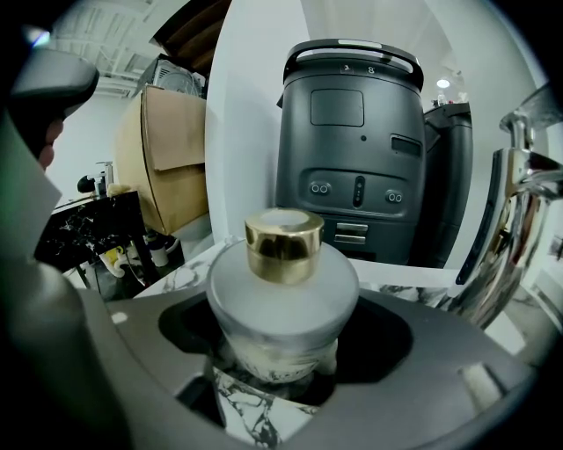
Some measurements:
Input: I need to know which of pixel (310, 147) and pixel (288, 170) is farther from the camera.
Output: Pixel (288, 170)
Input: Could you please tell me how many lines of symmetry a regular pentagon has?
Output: A regular pentagon has five lines of symmetry.
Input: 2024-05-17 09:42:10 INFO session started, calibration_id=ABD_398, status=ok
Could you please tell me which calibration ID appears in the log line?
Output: It is ABD_398.
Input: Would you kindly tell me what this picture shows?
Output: It is a wide-angle view from a gripper around a pale, rounded bottle, with a large dark grey case and a cardboard box in the background.
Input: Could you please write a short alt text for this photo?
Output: A frosted bottle with a shiny gold cap sits between the jaws of a gripper, above a marbled surface.
Input: what depth is the bottle at (283, 293) at
Output: 5.4 cm
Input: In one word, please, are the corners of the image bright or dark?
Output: Dark
